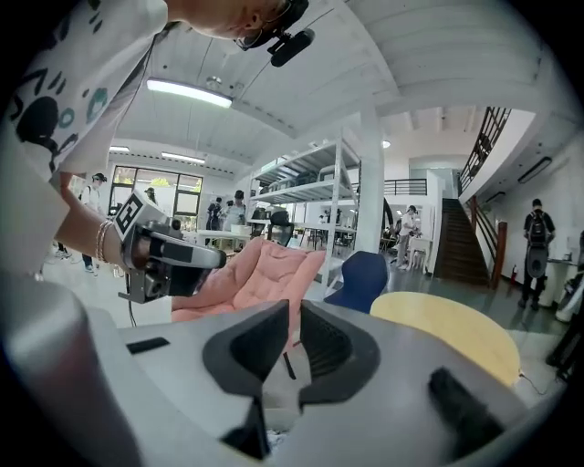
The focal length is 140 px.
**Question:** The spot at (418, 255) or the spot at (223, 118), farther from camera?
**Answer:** The spot at (418, 255).

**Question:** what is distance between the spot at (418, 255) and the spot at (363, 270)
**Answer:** 2.88 m.

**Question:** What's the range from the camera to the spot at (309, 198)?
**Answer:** 2.02 m.

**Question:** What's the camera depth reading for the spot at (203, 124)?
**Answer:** 2.06 m.

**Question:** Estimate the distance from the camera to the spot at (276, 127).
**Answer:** 2.12 m.

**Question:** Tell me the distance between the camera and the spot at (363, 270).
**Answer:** 1.17 m.

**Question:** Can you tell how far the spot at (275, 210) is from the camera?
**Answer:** 2.19 m.

